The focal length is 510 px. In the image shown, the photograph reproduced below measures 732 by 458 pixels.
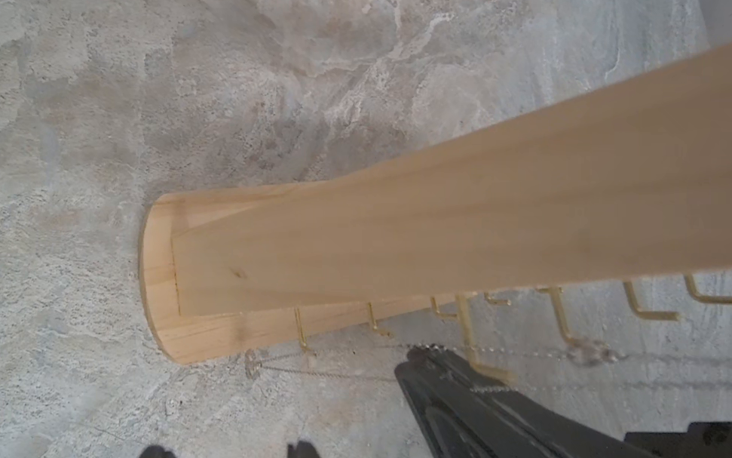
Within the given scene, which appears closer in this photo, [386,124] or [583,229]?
[583,229]

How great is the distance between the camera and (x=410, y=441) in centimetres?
35.5

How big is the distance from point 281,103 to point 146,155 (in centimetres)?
9.9

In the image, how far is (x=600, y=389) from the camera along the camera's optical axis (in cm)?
48.3

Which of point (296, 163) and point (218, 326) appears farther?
point (296, 163)

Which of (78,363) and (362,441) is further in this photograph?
(362,441)

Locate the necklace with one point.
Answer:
(586, 351)

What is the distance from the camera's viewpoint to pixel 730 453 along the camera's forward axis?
0.17 metres

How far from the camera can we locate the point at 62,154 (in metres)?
0.23

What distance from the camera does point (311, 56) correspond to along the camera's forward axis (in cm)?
34.5

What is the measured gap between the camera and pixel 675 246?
8.8 cm

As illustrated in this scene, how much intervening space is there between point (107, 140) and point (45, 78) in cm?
4.5

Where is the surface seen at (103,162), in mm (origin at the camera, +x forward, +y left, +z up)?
(247, 141, 32)

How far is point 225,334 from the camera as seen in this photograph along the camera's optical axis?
0.28 m

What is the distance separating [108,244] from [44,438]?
89 mm

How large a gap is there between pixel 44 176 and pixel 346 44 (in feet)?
0.74

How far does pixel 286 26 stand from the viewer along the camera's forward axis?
336 mm

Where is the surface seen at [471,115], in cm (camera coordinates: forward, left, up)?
(43.8, -7.9, 8.7)
